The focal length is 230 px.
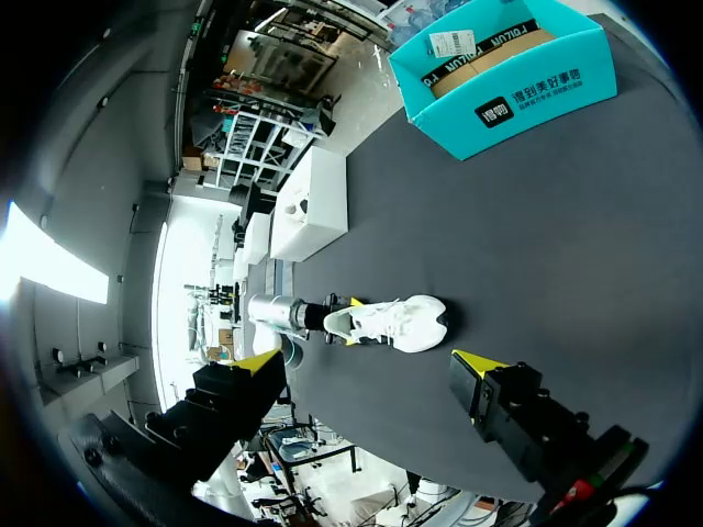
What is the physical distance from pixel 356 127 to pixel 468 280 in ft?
8.507

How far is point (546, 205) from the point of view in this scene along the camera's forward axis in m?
0.270

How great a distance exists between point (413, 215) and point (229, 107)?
341.1cm

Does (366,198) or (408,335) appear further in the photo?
(366,198)

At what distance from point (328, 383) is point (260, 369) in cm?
72.8

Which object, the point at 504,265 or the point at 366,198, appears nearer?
the point at 504,265

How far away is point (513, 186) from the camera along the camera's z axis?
31.7cm

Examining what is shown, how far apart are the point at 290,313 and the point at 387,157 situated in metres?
0.504

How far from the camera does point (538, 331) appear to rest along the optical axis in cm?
26.8

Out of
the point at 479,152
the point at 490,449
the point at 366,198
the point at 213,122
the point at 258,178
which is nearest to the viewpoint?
the point at 490,449

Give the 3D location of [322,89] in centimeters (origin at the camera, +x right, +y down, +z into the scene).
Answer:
(-94.8, -373.4, 362.3)

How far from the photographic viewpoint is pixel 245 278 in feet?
7.760

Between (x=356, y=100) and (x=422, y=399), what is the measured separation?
10.661 ft

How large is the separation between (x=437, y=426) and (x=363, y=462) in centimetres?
198.0

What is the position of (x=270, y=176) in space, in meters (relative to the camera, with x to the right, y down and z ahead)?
(-2.167, -2.089, 4.506)

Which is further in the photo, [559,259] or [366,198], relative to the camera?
[366,198]

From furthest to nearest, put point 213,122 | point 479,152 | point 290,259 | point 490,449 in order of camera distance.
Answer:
point 213,122
point 290,259
point 479,152
point 490,449

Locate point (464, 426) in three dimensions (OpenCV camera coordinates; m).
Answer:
(0.179, 0.292, 0.331)

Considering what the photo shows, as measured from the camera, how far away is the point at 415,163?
0.503 metres

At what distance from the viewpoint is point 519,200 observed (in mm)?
310

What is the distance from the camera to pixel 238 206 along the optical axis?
444.4cm

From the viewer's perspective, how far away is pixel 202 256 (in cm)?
383.3

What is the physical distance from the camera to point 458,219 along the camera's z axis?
1.333 feet
